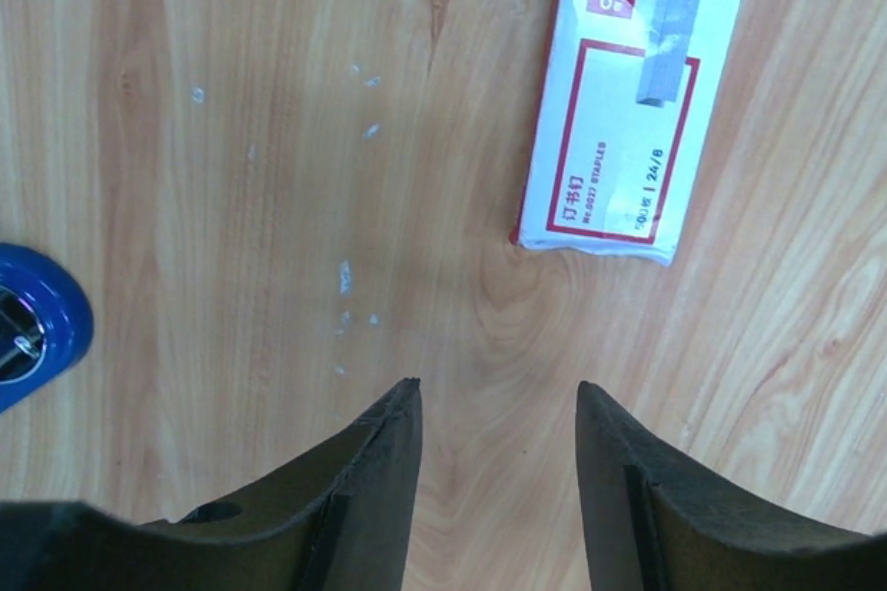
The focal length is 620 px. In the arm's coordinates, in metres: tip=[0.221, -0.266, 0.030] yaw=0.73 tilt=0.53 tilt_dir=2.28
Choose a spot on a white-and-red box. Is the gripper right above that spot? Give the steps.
White-and-red box: at (645, 22)
Where the gripper would land: (496, 354)
Offset right in the picture ≈ 0.030 m
Offset up in the picture ≈ 0.083 m
Picture right, in the arm's axes = (cos(yaw), sin(yaw)) = (cos(0.73), sin(0.73)) = (0.745, 0.667)
Picture up, in the arm's axes = (-sin(yaw), cos(yaw)) = (-0.667, 0.745)
Move = offset right × picture right + offset up × picture up = 0.030 × (0.745, 0.667) + 0.083 × (-0.667, 0.745) = (-0.033, 0.082) m
New position = tip + move = (0.221, -0.266) + (-0.033, 0.082) = (0.188, -0.184) m
Distance to move = √((-0.033)² + 0.082²) = 0.088 m
Lined up (within 0.02 m)? 0.088 ≥ 0.02, so no
